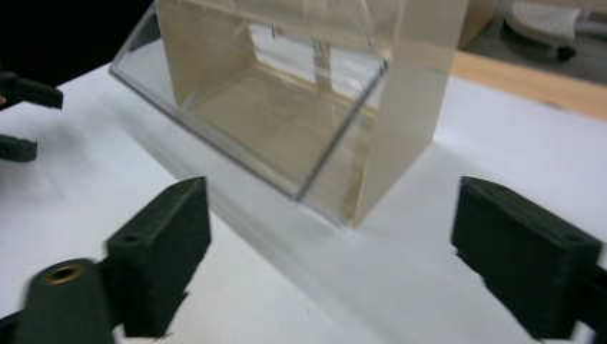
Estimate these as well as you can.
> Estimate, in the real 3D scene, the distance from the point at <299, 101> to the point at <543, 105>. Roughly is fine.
About 0.25 m
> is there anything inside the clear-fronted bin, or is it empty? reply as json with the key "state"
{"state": "empty"}
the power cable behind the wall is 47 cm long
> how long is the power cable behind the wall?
47 cm
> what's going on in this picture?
a gripper's black fingers are over a white tabletop, facing a beige container with clear panels.
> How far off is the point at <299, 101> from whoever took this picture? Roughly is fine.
About 0.36 m
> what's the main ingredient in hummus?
chickpeas
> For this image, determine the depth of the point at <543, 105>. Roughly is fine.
About 0.31 m
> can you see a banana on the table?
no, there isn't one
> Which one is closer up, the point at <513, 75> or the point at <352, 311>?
The point at <352, 311>
